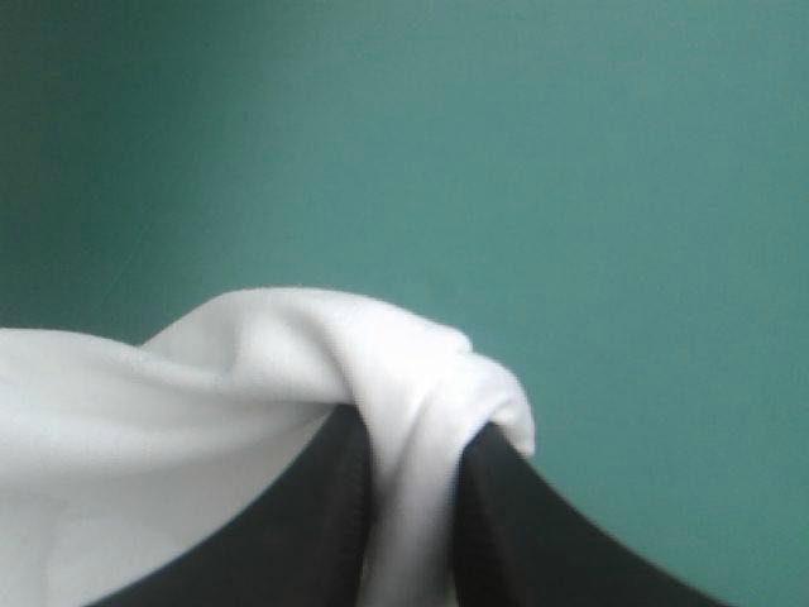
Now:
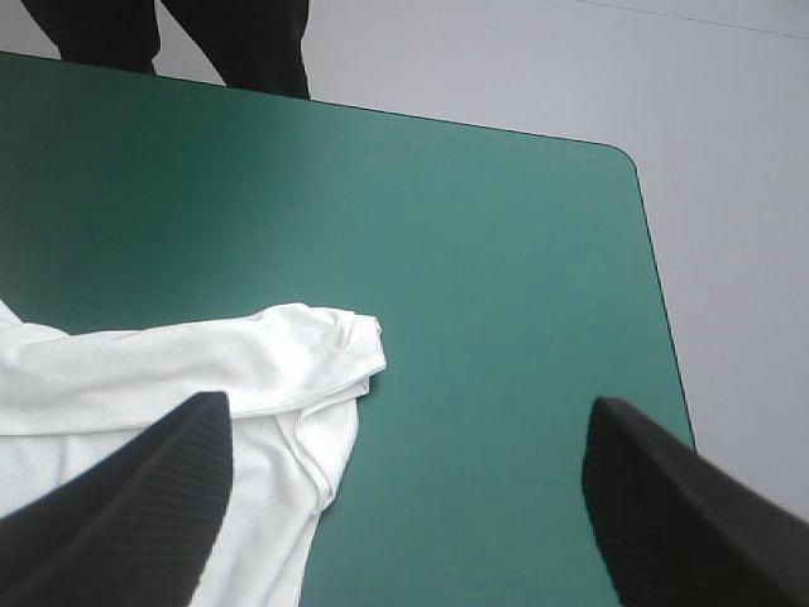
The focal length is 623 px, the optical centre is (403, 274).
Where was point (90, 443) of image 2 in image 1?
out of view
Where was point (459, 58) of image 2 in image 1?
out of view
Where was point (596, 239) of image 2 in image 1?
out of view
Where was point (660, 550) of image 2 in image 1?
on the gripper
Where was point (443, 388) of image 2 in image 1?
[627, 380]
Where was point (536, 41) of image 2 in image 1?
out of view
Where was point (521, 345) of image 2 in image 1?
[785, 287]
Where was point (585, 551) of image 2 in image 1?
out of view
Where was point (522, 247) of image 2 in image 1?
[793, 65]
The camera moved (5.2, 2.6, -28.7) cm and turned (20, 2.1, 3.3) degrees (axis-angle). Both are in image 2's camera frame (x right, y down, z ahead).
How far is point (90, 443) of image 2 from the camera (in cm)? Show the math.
Match in image 1: out of view, so can't triangulate
Depth by eye ≈ 44.7 cm
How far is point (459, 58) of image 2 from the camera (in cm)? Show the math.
Match in image 1: out of view, so can't triangulate
Depth by eye ≈ 188.4 cm
